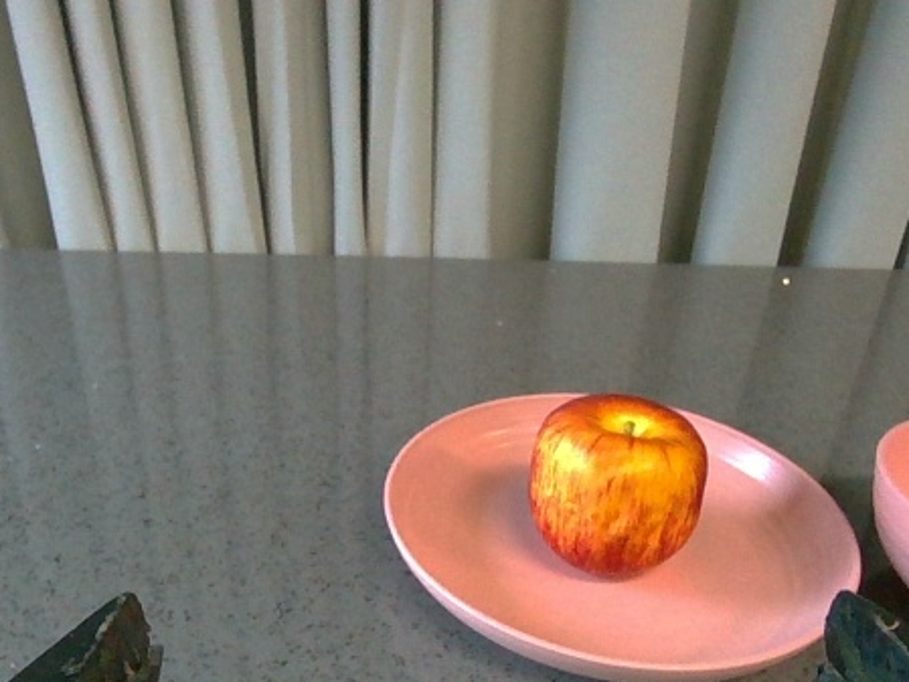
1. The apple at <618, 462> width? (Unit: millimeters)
66
